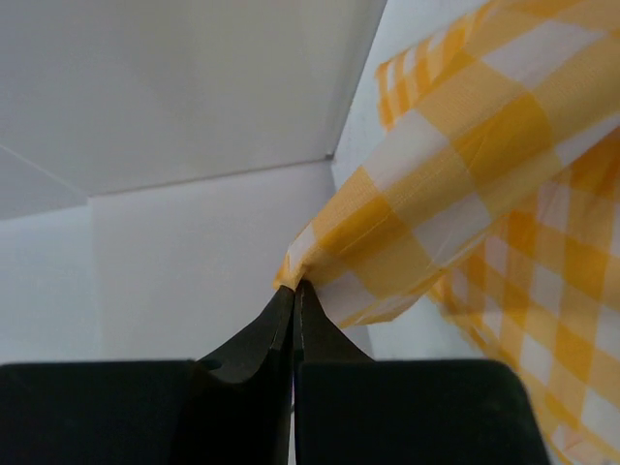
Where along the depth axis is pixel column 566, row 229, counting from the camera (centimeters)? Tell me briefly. Looks like 19.6 centimeters.
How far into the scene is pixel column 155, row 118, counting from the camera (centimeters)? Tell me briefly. Roughly 55.9 centimeters from the viewpoint.
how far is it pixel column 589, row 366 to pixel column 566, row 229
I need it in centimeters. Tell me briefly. Around 7.1 centimeters, point to point.
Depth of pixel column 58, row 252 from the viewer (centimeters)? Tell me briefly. 81.0 centimeters, roughly.
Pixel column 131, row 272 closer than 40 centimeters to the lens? nope
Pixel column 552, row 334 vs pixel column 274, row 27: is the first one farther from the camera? nope
